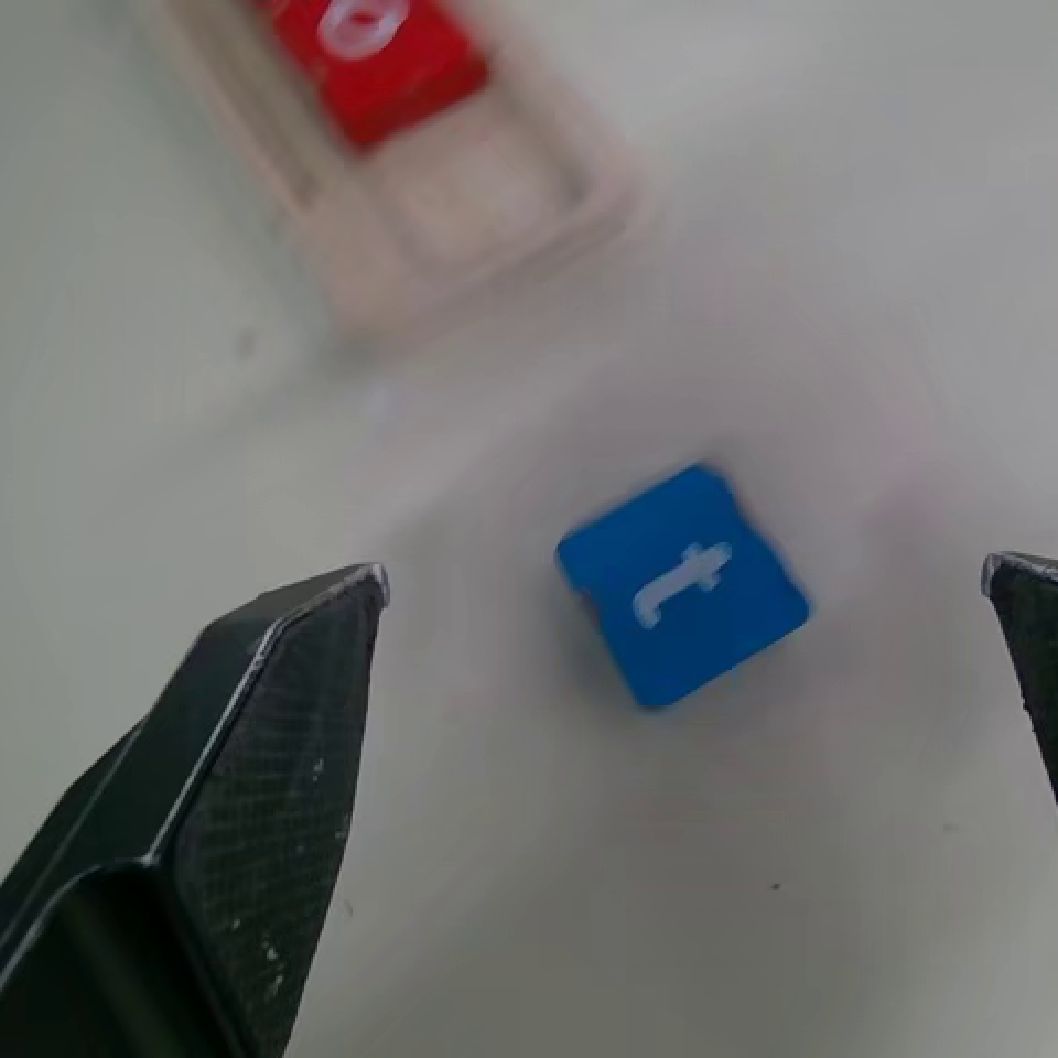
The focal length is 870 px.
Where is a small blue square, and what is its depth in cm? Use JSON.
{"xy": [686, 589], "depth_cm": 12.9}
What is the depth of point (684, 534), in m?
0.13
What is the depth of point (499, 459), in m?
0.14
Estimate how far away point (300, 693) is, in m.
0.08
